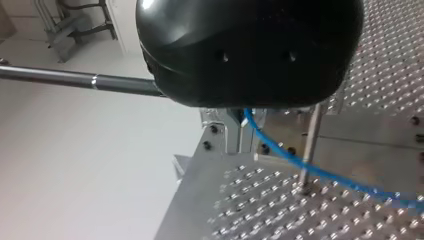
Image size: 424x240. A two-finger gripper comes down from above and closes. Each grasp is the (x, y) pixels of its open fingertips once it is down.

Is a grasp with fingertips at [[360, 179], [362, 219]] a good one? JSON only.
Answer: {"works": true}

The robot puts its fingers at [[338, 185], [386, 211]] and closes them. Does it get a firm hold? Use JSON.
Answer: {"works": false, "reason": "blocked"}

